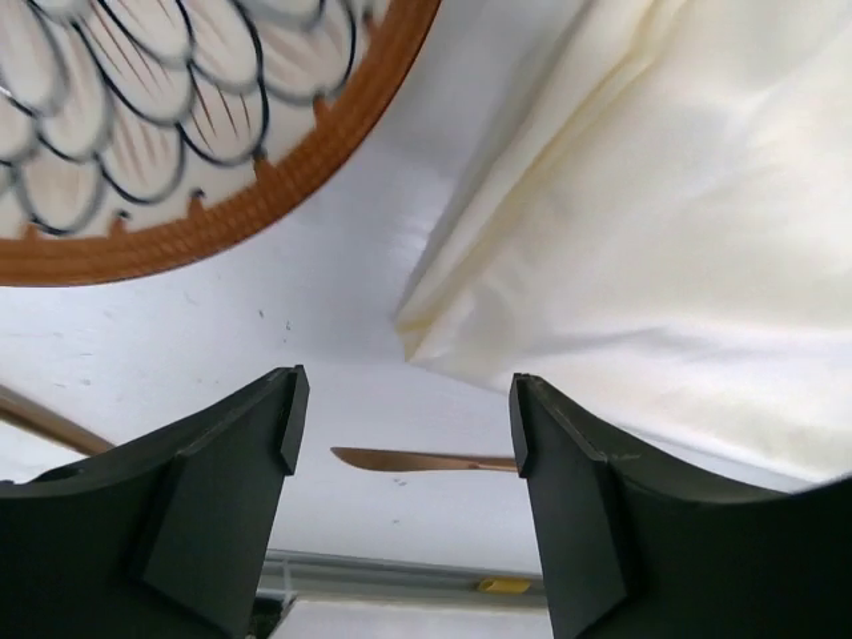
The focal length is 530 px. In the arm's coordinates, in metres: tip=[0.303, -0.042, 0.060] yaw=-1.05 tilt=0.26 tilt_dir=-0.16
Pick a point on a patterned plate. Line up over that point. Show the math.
Patterned plate: at (159, 121)
Spot straight below the gripper: (385, 273)
Error right in the image: about -0.058 m
Error up in the image: about 0.063 m
Image right, in the arm's axes = (cos(yaw), sin(yaw)) = (cos(-1.05), sin(-1.05)) = (0.498, -0.867)
Image up, in the arm's axes = (-sin(yaw), cos(yaw)) = (0.867, 0.498)
Move = error right * image right + error up * image up = -0.058 * (0.498, -0.867) + 0.063 * (0.867, 0.498) = (0.026, 0.082) m
Goal = tip + move = (0.303, -0.042) + (0.026, 0.082) = (0.329, 0.040) m
Distance to move = sqrt(0.026^2 + 0.082^2) = 0.086 m
Lined up before moving (within 0.02 m)? 0.086 >= 0.02, so no
